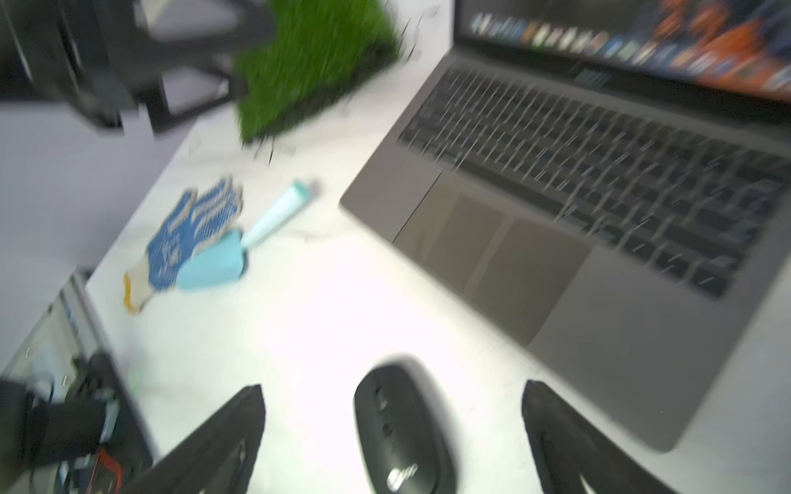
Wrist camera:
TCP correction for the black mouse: Right 0 inches, then down 5 inches
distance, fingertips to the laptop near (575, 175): 9 inches
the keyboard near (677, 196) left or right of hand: Right
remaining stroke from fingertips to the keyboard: 5 inches
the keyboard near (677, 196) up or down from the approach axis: Up
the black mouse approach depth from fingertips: 2 inches
